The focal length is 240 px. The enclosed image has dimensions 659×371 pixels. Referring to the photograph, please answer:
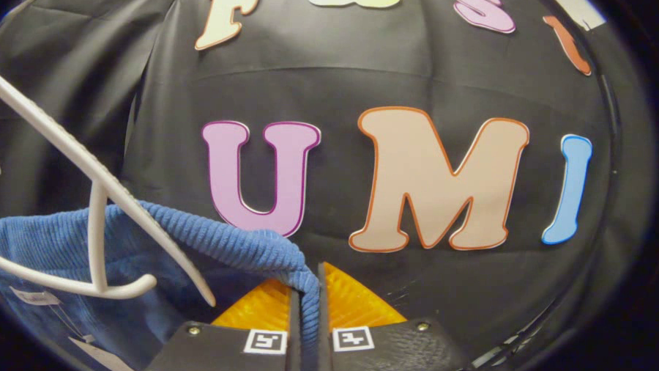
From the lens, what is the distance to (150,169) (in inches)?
20.50

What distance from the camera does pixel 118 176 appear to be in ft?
1.656

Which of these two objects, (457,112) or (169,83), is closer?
(457,112)

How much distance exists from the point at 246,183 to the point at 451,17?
2.187 ft

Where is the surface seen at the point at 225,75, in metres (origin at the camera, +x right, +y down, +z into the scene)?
(-0.247, -0.302, 0.468)

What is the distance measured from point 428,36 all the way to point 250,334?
1.888 ft

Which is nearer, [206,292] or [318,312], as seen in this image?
[318,312]

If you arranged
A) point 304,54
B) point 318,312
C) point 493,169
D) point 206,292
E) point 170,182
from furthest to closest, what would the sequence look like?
point 170,182 > point 304,54 > point 493,169 > point 206,292 > point 318,312

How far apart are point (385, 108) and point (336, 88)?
111 mm

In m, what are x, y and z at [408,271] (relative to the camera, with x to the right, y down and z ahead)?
(0.161, 0.196, 0.422)

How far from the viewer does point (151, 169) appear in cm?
52.0

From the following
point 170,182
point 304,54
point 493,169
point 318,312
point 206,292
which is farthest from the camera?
point 170,182

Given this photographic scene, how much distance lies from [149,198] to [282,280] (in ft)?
2.095

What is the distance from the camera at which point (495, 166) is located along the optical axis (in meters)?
0.361

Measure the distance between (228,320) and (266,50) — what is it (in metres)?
0.564

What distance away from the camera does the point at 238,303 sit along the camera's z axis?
90 mm

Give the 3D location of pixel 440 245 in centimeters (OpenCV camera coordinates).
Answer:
(21.7, 13.5, 40.7)

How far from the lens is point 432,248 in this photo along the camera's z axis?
0.410 m

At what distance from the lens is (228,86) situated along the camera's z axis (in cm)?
46.8

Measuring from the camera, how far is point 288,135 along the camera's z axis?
437 millimetres

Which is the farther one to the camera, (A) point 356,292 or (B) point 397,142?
(B) point 397,142

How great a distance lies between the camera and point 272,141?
44.7 cm

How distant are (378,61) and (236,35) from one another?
0.383 metres
